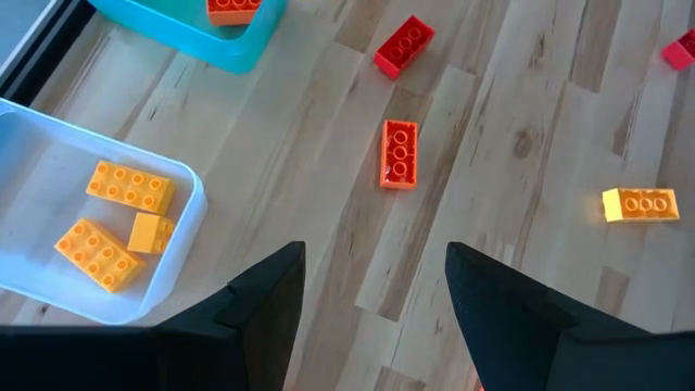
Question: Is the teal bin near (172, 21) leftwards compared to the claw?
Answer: yep

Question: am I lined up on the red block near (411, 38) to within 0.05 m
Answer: nope

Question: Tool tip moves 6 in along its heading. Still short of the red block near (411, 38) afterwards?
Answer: yep

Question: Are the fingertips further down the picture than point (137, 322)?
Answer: Nope.

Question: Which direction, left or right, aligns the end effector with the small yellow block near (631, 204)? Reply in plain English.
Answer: For alignment with the small yellow block near (631, 204), the direction of travel is right.

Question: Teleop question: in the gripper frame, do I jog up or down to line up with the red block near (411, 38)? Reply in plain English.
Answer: In the end effector's frame, the vertical direction toward the red block near (411, 38) is up.

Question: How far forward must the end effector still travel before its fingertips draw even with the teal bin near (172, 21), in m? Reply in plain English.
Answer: Ignoring sideways offset, the teal bin near (172, 21) is ahead of the fingertips along the tool axis by 0.24 m.

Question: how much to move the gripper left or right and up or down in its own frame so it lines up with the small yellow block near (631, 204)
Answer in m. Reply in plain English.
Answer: The in-plane displacement from the gripper axis to the small yellow block near (631, 204) amounts to 0.28 m to the right and 0.07 m down.

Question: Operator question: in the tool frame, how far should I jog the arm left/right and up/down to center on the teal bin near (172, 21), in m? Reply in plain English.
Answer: To line the gripper up with the teal bin near (172, 21) in its own frame, it should move 0.17 m to the left and 0.10 m up.

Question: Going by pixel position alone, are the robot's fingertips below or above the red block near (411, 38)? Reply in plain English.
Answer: In the photo, the robot's fingertips are below the red block near (411, 38).

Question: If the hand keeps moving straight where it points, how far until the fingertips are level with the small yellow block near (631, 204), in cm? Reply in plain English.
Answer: Measured along the approach axis, the fingertips are short of the small yellow block near (631, 204) by 24 cm.

